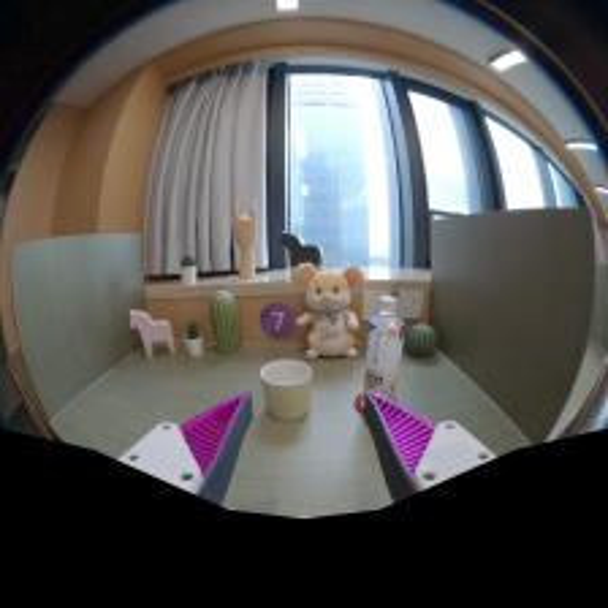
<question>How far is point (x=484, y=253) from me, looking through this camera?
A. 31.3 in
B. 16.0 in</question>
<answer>B</answer>
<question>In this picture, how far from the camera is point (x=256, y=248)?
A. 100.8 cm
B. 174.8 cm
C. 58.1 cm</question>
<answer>A</answer>
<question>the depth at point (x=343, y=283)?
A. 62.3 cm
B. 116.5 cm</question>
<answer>A</answer>
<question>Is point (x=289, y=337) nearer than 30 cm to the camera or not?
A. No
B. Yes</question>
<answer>A</answer>
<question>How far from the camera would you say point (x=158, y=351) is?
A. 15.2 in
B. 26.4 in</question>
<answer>B</answer>
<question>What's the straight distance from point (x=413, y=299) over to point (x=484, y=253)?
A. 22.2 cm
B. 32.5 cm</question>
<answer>B</answer>
